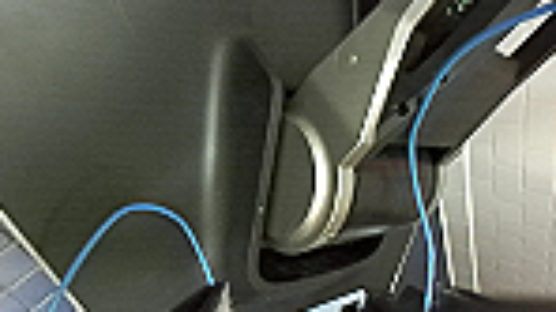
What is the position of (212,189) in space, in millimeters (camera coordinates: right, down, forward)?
(-54, 28, 276)

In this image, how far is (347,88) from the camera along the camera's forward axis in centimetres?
23.5

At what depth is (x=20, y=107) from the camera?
0.191m

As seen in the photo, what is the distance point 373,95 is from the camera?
8.65 inches

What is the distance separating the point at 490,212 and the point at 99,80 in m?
1.400

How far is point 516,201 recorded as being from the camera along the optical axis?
115.7cm

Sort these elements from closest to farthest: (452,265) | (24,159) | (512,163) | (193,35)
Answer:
(24,159) → (193,35) → (512,163) → (452,265)

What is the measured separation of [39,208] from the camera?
19.9cm

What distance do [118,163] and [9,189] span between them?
62 millimetres

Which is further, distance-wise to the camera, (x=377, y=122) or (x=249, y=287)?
(x=249, y=287)

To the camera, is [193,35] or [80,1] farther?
[193,35]

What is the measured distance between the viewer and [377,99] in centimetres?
22.1

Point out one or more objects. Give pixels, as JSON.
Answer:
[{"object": "thin blue cable", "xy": [415, 140]}]

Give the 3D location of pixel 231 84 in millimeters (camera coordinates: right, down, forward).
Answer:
(-38, -58, 273)

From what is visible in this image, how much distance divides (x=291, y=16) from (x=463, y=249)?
57.89 inches

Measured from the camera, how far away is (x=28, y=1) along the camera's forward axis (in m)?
0.191

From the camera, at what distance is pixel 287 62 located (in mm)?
360

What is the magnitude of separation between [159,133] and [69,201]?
0.244 ft
